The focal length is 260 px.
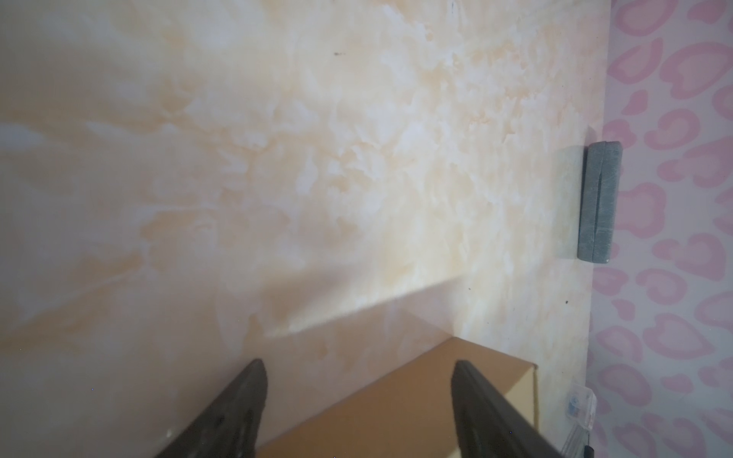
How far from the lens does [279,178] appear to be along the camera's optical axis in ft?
0.33

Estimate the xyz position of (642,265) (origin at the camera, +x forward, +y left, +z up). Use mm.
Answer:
(461, -515, -62)

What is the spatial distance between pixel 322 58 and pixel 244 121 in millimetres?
43

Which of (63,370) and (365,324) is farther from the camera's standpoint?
(365,324)

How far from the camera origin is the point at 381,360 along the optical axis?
0.14 m

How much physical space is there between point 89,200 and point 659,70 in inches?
28.12

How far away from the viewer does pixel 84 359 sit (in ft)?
0.23

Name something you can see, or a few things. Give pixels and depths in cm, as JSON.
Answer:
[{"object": "grey rectangular block", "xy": [598, 199], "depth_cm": 36.1}]

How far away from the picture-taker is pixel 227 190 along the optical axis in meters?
0.09

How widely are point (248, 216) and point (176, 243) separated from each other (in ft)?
0.07

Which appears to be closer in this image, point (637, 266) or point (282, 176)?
point (282, 176)

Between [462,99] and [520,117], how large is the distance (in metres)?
0.10

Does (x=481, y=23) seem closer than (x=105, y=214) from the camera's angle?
No

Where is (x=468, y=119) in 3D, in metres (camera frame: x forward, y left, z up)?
(0.178, -0.078, 0.071)

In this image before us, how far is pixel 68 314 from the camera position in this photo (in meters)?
0.07

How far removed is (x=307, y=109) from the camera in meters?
0.10

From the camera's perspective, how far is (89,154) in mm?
67

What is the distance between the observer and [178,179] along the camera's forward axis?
0.08m
